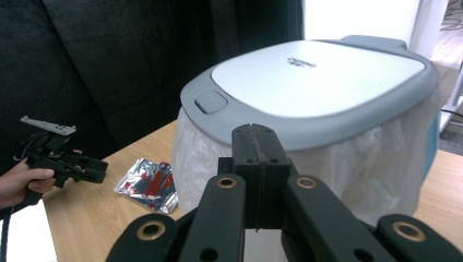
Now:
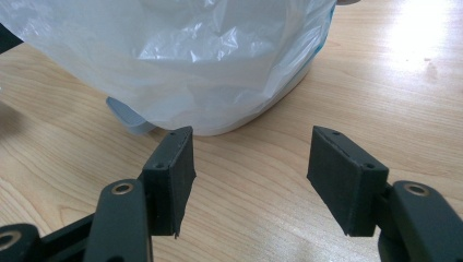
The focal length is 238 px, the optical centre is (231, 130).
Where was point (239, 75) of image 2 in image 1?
out of view
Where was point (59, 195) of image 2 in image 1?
out of view
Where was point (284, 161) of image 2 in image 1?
out of view
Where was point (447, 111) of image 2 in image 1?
out of view
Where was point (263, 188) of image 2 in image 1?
out of view
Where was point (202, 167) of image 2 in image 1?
out of view
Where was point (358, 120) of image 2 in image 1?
out of view
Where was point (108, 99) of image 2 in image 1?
hidden
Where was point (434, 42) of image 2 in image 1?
out of view
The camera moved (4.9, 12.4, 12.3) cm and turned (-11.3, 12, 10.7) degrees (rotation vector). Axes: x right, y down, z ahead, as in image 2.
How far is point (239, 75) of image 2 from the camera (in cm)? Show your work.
Match in image 1: out of view, so can't triangulate
Depth by eye ≈ 12.9 cm
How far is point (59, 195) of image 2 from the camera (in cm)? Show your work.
Match in image 1: out of view, so can't triangulate
Depth by eye ≈ 19.3 cm
